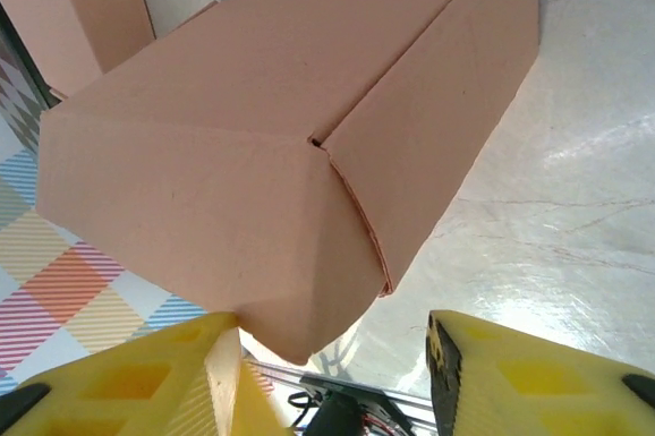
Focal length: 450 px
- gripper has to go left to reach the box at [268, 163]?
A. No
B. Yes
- B.
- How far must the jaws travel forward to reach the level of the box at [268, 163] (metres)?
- 0.008 m
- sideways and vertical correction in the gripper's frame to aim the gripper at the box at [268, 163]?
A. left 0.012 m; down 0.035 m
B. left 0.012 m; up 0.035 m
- B.
